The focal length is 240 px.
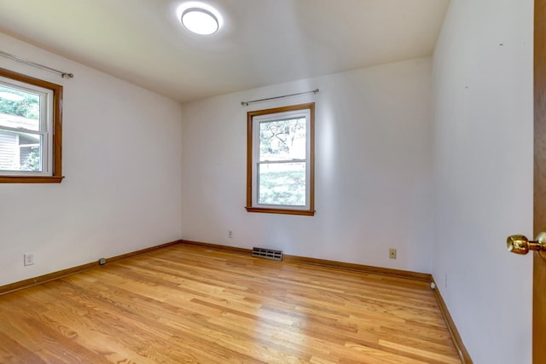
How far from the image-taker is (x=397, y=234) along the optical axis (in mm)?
2721

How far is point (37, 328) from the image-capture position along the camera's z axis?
1.72 metres

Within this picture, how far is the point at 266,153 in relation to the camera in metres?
3.55

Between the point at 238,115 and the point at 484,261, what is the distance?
10.9 ft

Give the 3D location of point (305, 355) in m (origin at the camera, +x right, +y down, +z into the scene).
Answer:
(0.20, 1.08, 1.47)

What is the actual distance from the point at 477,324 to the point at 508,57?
1.30m

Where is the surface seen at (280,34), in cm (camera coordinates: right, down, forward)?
(7, -139, 222)

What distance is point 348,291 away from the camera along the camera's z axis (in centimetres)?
232

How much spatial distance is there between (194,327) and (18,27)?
10.1ft

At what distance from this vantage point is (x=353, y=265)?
291cm

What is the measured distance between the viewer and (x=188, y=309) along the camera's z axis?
2.01 metres

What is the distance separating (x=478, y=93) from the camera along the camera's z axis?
128 centimetres

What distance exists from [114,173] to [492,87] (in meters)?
3.83

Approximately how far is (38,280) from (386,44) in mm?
4364

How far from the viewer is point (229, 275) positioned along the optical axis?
275 cm

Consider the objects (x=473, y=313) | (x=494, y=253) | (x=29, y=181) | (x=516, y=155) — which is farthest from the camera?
(x=29, y=181)

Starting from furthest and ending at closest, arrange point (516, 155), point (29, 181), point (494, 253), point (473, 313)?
point (29, 181) → point (473, 313) → point (494, 253) → point (516, 155)

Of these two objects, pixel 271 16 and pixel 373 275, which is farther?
pixel 373 275

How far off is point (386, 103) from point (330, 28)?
1.12m

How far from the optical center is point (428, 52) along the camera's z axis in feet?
8.27

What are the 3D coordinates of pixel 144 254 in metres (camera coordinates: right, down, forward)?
(-1.93, 1.09, 3.55)

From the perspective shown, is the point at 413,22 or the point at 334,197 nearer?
the point at 413,22

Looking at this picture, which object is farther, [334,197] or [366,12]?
[334,197]
